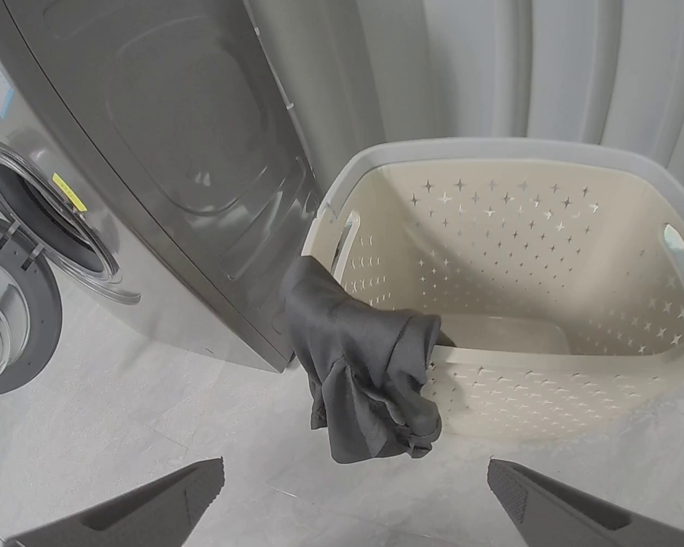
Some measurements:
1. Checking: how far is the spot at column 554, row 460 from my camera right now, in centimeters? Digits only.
32.0
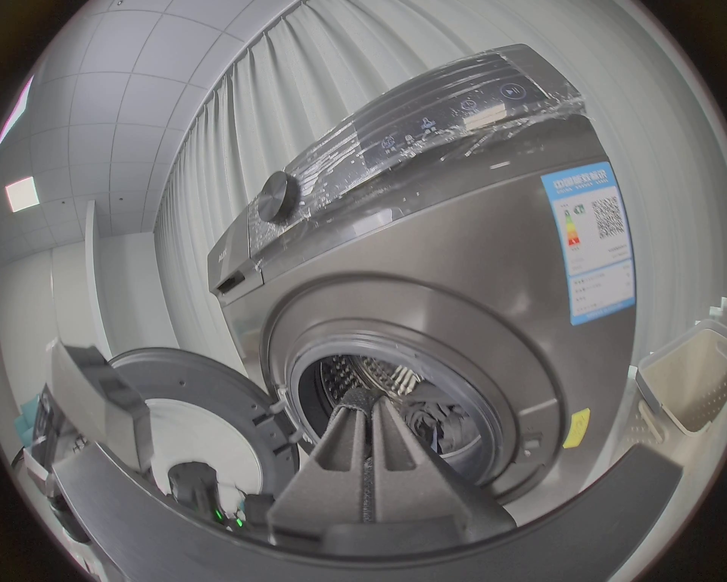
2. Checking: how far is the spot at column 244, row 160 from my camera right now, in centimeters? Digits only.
95.3
